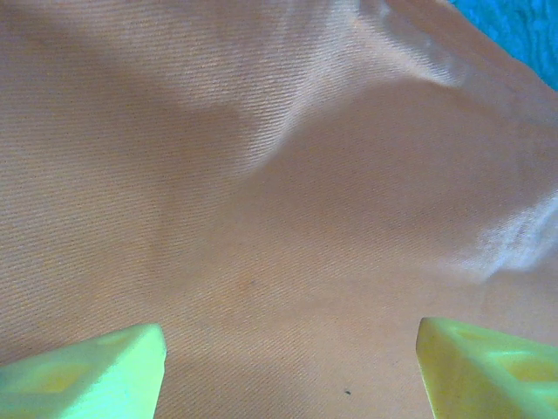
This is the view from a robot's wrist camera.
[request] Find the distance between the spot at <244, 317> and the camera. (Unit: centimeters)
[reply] ~13.9 centimeters
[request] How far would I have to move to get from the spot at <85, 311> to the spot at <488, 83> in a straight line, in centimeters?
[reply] ~23.9 centimeters
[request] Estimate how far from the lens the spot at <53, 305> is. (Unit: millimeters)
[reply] ~106 millimeters
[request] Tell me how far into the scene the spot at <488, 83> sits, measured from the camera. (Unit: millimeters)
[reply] ~206 millimeters
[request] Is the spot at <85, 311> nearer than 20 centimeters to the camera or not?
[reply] yep
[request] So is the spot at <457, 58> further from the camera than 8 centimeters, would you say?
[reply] yep
